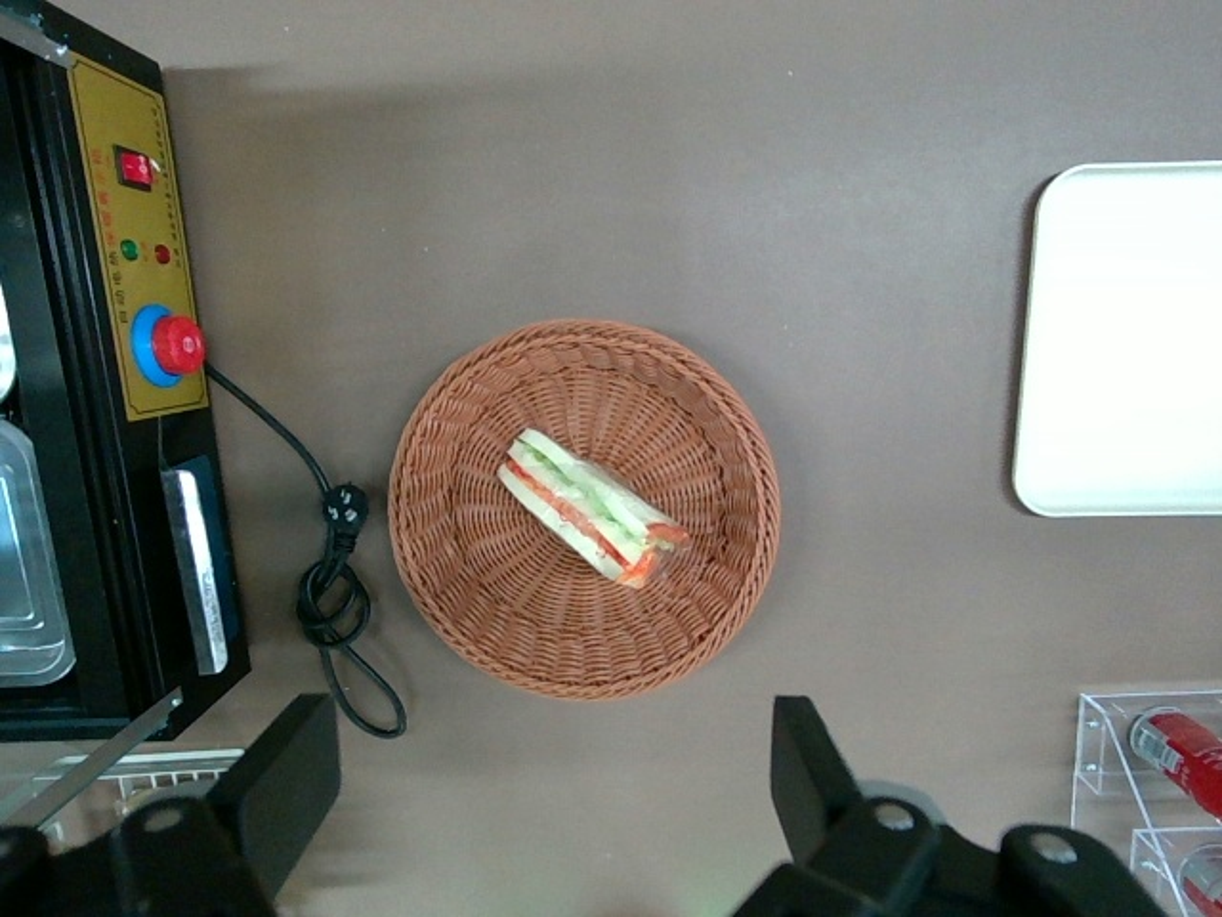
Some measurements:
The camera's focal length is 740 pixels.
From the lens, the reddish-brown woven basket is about 573 millimetres away.
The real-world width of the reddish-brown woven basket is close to 289 millimetres.
